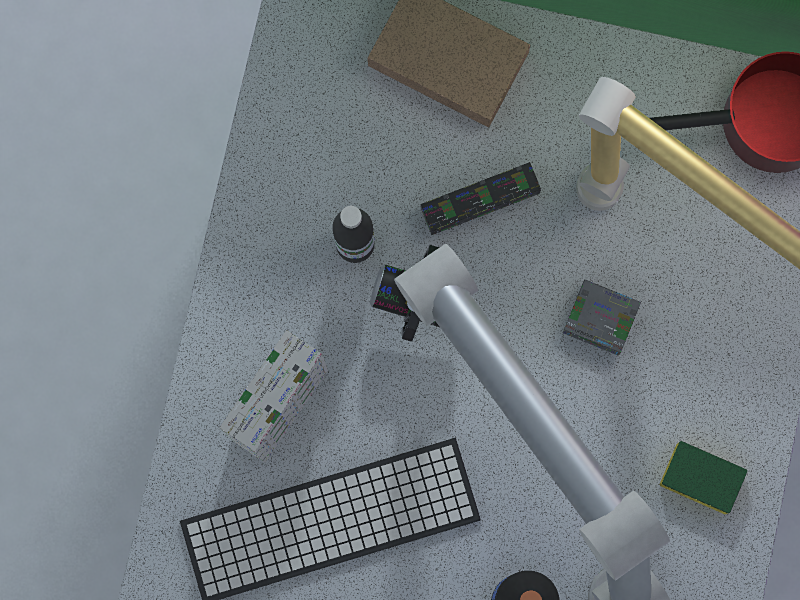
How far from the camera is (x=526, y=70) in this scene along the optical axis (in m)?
3.386

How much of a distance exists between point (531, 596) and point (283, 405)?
44.9 centimetres

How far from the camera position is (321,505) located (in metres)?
3.273

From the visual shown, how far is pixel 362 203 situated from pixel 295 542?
52.9 centimetres

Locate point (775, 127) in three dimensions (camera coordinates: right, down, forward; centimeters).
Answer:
(58.0, -26.6, 336.6)

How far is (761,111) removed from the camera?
337.0cm

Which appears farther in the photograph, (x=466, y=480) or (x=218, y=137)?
(x=218, y=137)

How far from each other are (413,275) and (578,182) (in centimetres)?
53.5

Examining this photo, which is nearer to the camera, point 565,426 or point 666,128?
point 565,426

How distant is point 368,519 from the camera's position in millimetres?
3273

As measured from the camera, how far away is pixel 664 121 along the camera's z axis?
325.6 cm

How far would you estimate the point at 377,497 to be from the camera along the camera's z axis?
3275 millimetres

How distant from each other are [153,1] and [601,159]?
1.447 m

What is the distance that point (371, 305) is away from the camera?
321.6 centimetres

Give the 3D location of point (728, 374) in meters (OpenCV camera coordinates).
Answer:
(0.499, 0.113, 3.315)

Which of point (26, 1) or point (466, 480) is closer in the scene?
point (466, 480)

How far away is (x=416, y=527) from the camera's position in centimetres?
326.8
